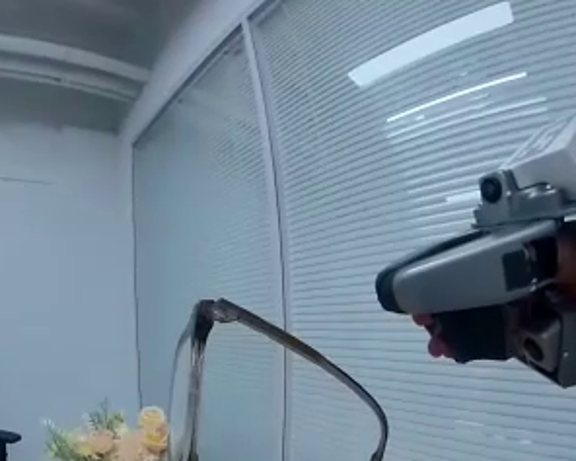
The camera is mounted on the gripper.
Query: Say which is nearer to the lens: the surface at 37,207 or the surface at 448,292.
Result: surface at 448,292
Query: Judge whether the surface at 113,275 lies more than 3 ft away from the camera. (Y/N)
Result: Y
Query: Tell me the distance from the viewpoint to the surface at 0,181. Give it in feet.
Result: 4.3
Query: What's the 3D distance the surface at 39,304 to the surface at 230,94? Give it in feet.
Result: 5.0
